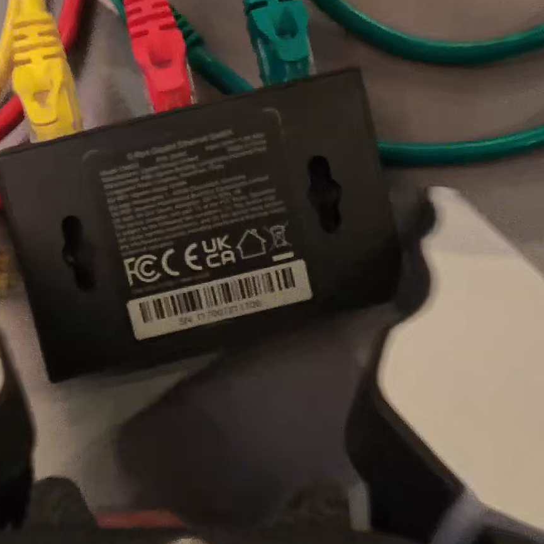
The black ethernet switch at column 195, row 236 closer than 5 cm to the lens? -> no
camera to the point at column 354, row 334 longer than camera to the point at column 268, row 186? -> yes
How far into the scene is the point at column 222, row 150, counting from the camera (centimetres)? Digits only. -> 10.7
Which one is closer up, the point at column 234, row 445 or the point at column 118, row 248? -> point at column 118, row 248
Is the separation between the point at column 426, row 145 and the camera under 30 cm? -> yes
